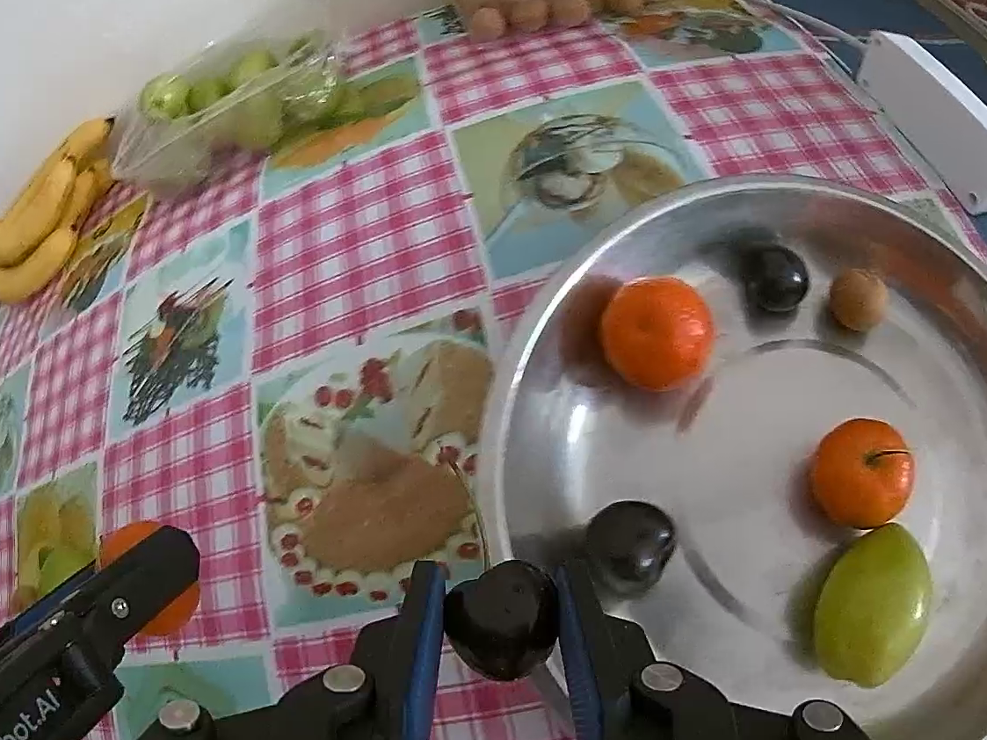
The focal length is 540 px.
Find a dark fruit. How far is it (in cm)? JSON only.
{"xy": [630, 539], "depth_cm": 15.8}
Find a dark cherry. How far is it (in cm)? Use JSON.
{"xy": [498, 618], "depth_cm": 10.6}
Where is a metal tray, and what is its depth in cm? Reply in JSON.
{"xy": [728, 626], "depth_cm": 16.0}
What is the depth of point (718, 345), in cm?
19.2
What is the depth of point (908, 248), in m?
0.161
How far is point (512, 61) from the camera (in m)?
0.280
